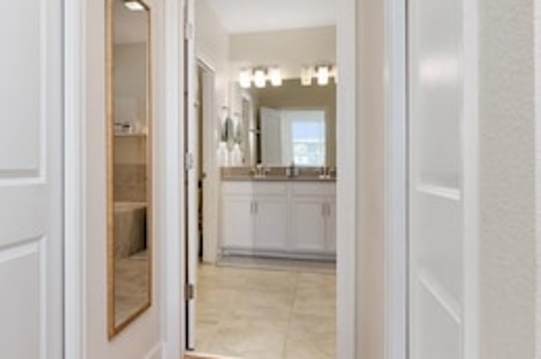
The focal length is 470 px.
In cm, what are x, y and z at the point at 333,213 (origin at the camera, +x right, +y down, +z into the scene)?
(57, 35, 522)

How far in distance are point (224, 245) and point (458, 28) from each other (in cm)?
465

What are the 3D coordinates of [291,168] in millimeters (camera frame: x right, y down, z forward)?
(162, -152, 6031)

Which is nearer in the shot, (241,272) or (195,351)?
(195,351)

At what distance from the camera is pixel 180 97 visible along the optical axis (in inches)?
94.5

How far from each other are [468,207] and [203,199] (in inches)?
176

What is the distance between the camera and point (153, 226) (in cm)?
231

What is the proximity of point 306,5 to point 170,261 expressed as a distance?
3.40m

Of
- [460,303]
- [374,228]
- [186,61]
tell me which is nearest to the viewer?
[460,303]

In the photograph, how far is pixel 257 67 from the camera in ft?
19.2

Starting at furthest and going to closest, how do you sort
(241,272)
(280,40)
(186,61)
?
(280,40), (241,272), (186,61)

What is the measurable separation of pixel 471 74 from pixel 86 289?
56.1 inches

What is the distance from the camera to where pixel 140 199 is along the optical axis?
2.17m

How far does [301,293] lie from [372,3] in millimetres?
2582

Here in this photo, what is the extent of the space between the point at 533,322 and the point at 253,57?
558 centimetres

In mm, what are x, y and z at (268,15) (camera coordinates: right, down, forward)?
(-98, -1774, 5146)

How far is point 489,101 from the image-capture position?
2.05 feet

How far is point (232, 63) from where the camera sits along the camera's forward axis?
19.1 ft

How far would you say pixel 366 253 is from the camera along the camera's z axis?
2.17m

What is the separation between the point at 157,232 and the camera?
7.74 feet

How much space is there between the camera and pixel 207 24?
4.83 metres

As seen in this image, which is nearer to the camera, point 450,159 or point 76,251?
point 450,159
